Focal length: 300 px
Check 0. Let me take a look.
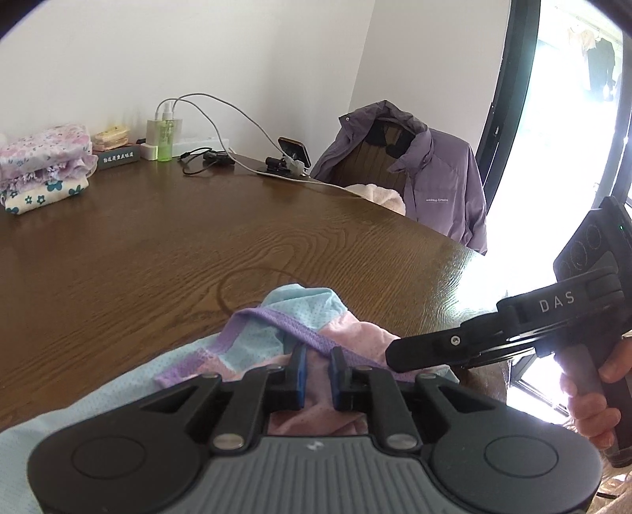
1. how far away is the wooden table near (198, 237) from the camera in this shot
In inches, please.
11.1 inches
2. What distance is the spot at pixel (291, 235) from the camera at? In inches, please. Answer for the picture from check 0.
12.7 inches
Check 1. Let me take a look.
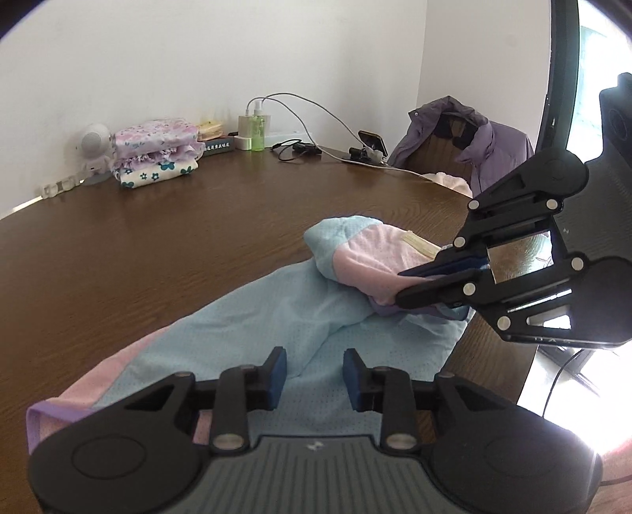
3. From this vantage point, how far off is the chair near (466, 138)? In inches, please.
30.9 inches
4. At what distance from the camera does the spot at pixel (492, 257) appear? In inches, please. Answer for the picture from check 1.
12.3 inches
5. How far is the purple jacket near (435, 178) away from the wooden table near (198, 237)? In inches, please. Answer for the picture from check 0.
27.3 inches
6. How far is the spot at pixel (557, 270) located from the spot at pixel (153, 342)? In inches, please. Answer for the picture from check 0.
12.2 inches
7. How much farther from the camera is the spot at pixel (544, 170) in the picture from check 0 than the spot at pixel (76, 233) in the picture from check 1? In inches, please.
22.5 inches
